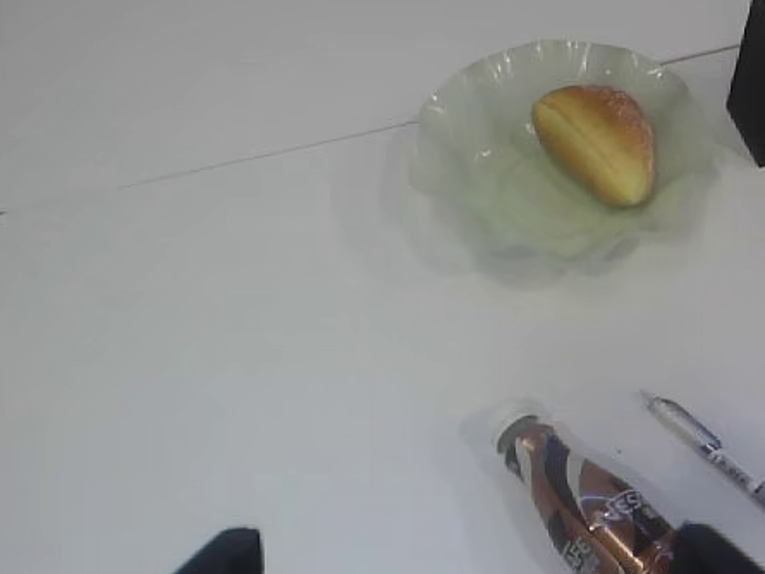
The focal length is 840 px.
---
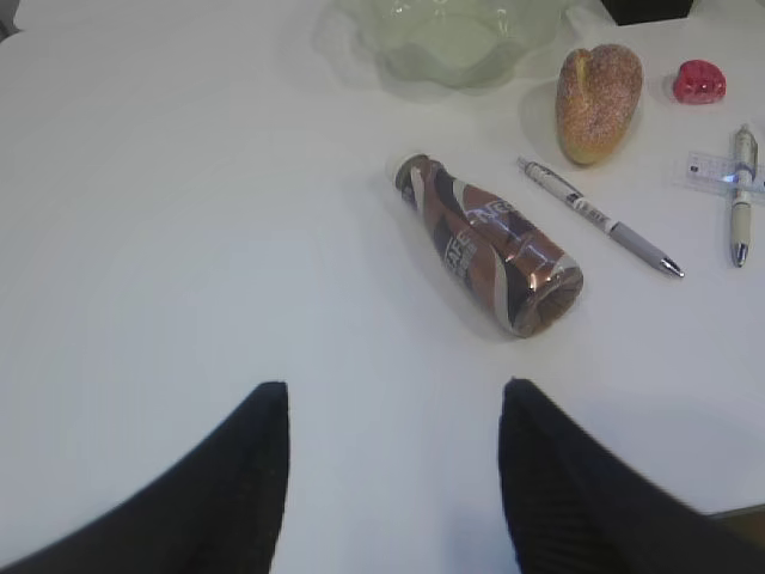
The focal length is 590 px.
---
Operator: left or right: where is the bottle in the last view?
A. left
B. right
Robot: B.
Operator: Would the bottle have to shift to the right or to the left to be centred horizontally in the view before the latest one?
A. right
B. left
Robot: B.
